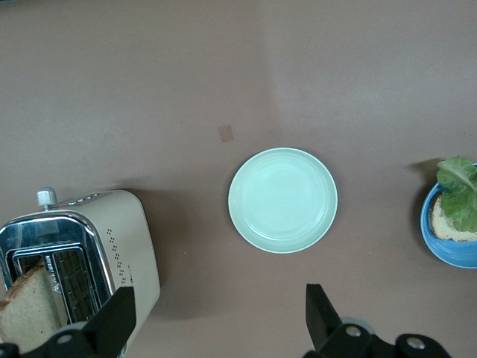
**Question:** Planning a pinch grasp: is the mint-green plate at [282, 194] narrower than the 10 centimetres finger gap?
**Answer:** No.

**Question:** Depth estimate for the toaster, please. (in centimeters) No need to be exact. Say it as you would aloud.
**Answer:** Thirty-nine centimetres.

